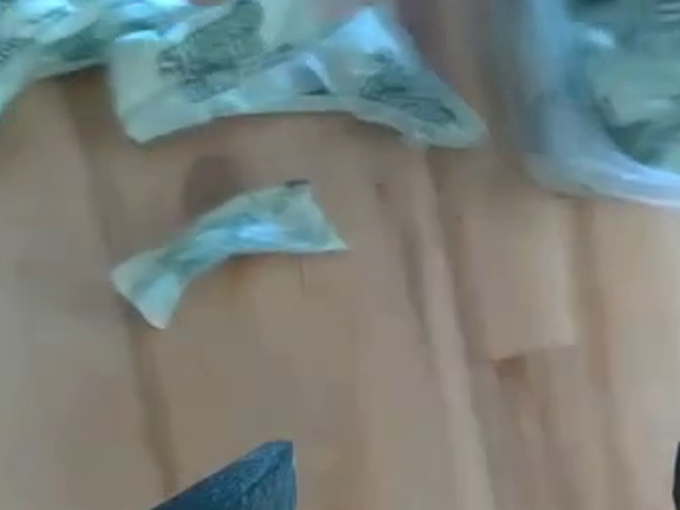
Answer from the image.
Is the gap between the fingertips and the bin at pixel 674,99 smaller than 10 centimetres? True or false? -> False
